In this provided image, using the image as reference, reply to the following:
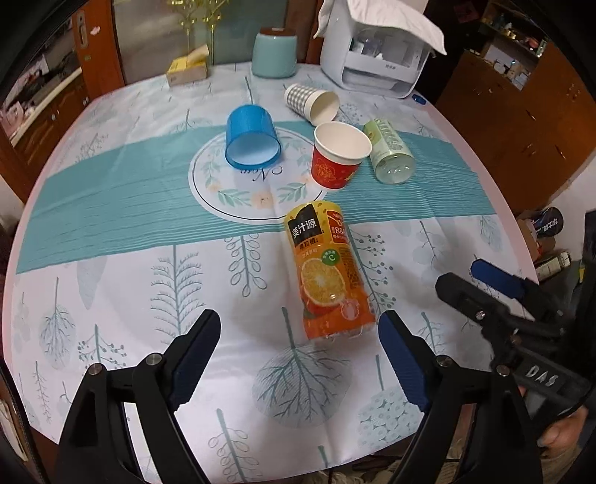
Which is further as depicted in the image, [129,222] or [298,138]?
[298,138]

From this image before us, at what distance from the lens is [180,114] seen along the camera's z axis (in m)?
0.339

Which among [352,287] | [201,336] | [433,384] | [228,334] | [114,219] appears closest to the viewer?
[433,384]

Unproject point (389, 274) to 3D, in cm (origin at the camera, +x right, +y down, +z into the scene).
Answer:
(10.9, 2.5, 25.5)

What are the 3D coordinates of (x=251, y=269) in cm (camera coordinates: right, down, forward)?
(-4.7, 1.7, 23.4)

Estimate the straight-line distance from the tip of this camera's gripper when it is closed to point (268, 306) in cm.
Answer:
9.5

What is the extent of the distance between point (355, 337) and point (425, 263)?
5.66 inches

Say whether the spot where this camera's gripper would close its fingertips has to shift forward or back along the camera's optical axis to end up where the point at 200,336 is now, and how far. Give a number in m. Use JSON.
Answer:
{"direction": "back", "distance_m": 0.039}

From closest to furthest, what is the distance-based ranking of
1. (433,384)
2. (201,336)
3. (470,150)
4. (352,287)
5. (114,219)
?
(433,384) → (201,336) → (352,287) → (114,219) → (470,150)

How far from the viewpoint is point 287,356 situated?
7.92 inches

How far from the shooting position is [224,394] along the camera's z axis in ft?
0.580

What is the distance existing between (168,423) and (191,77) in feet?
2.054

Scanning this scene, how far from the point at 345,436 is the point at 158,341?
0.210m

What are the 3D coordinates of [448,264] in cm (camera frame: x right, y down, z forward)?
(21.6, 1.7, 27.6)

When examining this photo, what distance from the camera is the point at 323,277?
18.3 cm

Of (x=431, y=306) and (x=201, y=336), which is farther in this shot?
(x=431, y=306)

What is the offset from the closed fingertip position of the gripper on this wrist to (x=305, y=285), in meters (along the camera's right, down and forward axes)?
(0.008, -0.008, 0.060)

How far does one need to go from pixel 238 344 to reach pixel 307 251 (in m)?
0.109

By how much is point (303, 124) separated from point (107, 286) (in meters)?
0.384

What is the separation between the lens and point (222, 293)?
219 millimetres

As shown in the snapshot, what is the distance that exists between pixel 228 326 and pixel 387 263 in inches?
7.61

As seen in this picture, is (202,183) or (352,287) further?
(202,183)

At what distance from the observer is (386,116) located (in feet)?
1.399

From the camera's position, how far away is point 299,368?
0.648 feet

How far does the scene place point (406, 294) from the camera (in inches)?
9.73

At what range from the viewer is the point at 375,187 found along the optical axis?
12.36 inches

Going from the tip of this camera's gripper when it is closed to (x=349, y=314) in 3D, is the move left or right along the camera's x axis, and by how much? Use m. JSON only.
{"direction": "right", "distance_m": 0.040}
